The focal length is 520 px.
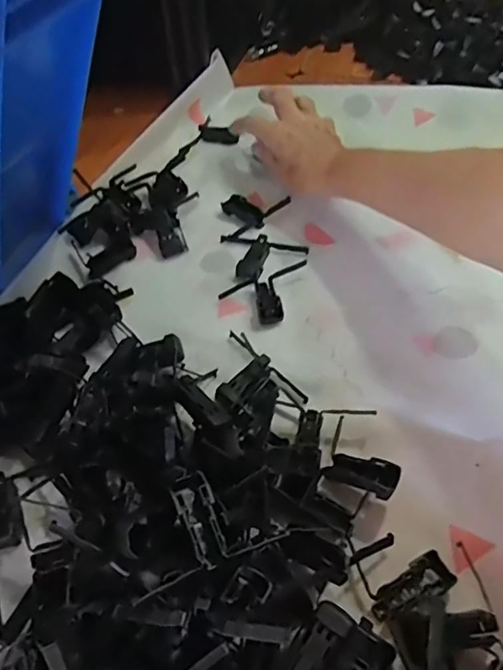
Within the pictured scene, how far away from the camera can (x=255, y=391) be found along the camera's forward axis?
38.2 centimetres

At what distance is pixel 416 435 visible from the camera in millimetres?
362

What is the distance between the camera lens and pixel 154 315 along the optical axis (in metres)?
0.439

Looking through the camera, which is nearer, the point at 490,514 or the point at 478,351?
the point at 490,514

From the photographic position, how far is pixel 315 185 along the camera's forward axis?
0.473m

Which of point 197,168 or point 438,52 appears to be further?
point 438,52

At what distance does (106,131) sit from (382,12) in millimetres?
440

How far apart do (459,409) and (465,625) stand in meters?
0.141

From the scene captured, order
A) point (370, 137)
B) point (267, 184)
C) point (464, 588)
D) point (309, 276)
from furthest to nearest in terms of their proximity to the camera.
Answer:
point (370, 137) > point (267, 184) > point (309, 276) > point (464, 588)

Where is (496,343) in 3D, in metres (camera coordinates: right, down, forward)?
(0.184, 0.007, 0.392)

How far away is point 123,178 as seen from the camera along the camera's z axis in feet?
1.803

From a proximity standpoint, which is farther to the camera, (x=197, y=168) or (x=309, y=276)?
(x=197, y=168)

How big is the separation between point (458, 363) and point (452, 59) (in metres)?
0.474

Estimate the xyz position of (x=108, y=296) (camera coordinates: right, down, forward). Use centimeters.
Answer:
(-12.5, -3.4, 45.6)

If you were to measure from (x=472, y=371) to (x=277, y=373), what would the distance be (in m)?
0.143

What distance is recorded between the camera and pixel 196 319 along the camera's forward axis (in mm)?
438

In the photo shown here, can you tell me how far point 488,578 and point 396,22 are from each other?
0.741 metres

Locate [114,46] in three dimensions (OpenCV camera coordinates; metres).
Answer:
(-0.164, -0.346, 0.624)

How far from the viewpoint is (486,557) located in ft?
1.002

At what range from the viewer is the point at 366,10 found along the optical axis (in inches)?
29.80

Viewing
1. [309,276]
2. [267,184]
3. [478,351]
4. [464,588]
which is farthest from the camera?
[267,184]

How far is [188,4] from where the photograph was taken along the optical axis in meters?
0.585

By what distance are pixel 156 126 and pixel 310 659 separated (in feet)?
1.786
